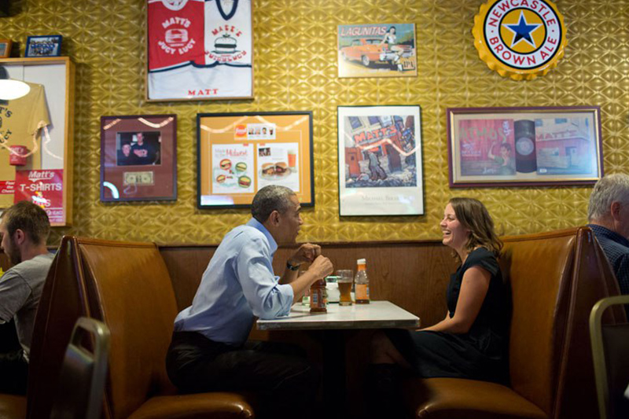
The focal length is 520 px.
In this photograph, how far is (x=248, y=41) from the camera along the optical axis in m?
3.68

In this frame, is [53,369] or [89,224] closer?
[53,369]

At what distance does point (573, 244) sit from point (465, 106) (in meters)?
1.80

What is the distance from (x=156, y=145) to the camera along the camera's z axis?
11.9 feet

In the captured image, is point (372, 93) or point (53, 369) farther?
point (372, 93)

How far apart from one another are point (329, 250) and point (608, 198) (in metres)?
1.64

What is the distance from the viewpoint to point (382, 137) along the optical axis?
3.61 m

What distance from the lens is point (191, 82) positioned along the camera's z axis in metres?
3.67

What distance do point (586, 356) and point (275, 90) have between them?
2.56 meters

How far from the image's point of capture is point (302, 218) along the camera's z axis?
11.7 feet

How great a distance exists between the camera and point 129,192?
142 inches

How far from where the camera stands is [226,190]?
358cm

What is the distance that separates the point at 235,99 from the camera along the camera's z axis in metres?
3.66

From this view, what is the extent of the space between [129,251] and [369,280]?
152 cm

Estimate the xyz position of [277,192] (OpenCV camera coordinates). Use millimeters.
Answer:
(-188, -87, 2602)

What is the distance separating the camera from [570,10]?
3.73 metres

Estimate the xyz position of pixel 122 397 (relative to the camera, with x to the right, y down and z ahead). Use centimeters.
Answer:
(-77, 75, 205)

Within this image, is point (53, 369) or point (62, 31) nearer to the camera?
point (53, 369)

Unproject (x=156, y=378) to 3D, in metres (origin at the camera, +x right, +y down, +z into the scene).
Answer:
(-0.76, 0.82, 2.49)

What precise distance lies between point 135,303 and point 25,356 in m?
0.53

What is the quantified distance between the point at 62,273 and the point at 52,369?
1.22 feet
